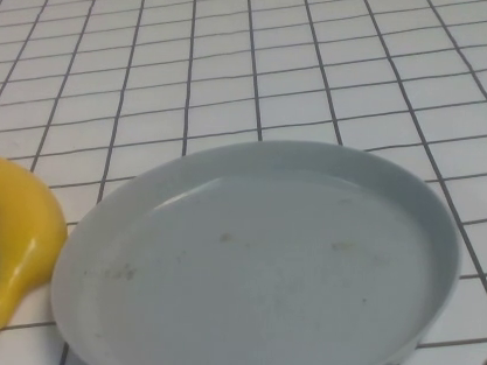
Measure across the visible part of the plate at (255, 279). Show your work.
Actual size ≈ 18.4 cm
Opposite edges: (53, 305), (459, 254)
Size in pixels = √((459 - 53)² + (305 - 254)²) = 409 px
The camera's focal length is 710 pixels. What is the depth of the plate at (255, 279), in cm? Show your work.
Distance from the camera = focal length × actual size / size in pixels = 710 × 18.4 / 409 = 31.9 cm
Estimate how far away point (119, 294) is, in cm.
34.4
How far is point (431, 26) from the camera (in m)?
0.532
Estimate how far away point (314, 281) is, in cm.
33.4
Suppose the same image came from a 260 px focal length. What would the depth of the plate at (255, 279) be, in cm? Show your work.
Distance from the camera = focal length × actual size / size in pixels = 260 × 18.4 / 409 = 11.7 cm
